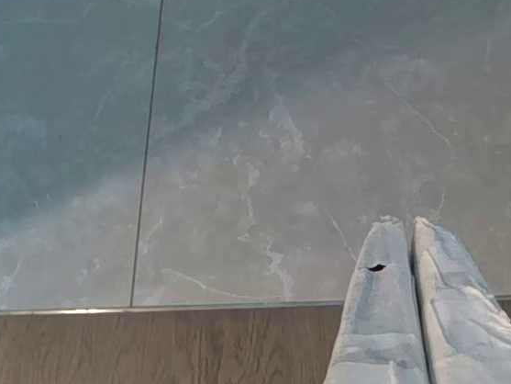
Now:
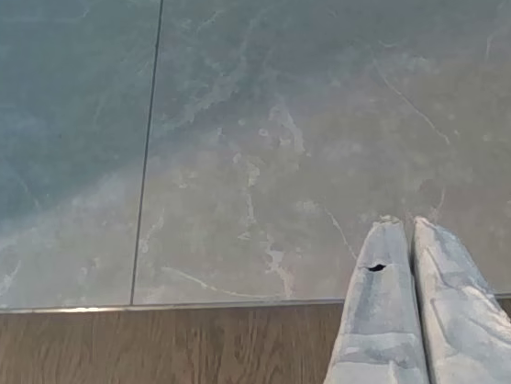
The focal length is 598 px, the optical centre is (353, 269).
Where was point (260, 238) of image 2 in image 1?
[259, 239]
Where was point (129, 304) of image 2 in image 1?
[129, 306]
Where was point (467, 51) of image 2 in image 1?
[467, 53]
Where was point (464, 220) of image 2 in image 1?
[464, 221]
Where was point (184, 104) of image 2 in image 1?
[184, 105]
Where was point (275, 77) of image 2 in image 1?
[275, 79]
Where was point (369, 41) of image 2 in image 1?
[369, 43]
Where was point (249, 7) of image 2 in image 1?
[249, 9]
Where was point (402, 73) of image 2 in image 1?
[402, 74]
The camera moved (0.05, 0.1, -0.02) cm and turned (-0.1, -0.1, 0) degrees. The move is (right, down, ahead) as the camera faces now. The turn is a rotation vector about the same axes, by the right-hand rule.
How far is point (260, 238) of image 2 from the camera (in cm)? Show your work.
Match in image 1: (259, 239)
Lens distortion: small
Without the rotation = (259, 239) rotated by (0.1, 0.1, 0) degrees = (260, 238)
Parallax in x = 260 - 260 = 0 px, too small to triangulate
Depth by eye ≈ 73.2 cm
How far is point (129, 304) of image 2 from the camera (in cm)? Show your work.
Match in image 1: (129, 306)
Lens distortion: small
Without the rotation = (129, 306) rotated by (0.1, 0.1, 0) degrees = (130, 305)
Parallax in x = 130 - 129 = 1 px, too small to triangulate
Depth by eye ≈ 70.8 cm
